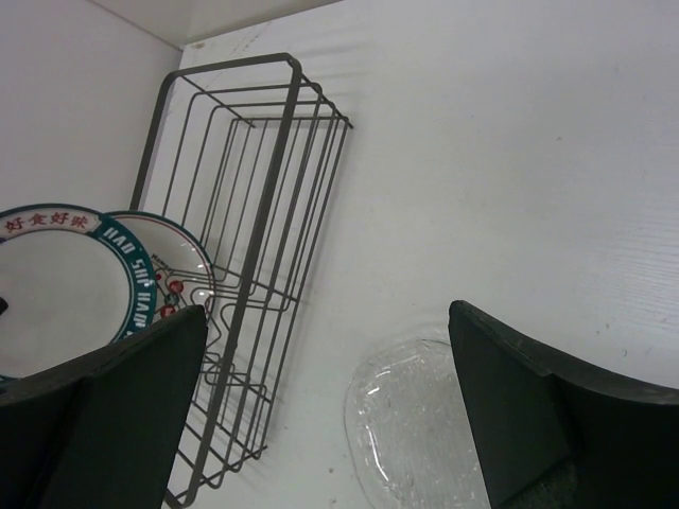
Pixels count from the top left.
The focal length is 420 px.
Query: need distance the red-marked plate located at x=170, y=265 to the spot at pixel x=25, y=290
(Unit: centimetres) Reply in plain English.
Result: Somewhere around 14.0 centimeters.
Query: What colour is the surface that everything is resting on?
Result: The surface is white.
Query: Find the depth of the spot at pixel x=491, y=100. (Unit: centimetres) Reply in plain English.
Result: Approximately 34.5 centimeters.
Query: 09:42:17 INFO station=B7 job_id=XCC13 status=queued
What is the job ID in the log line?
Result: XCC13
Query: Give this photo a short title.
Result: Plates in a wire rack
Query: Is the spot at pixel x=85, y=262 further away from the camera than the red-marked plate located at x=170, y=265? Return a boolean.
Result: False
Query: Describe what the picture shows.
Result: A dark wire rack holding patterned plates stands on a white surface, with a clear round dish nearby and two dark gripper fingers at the bottom.
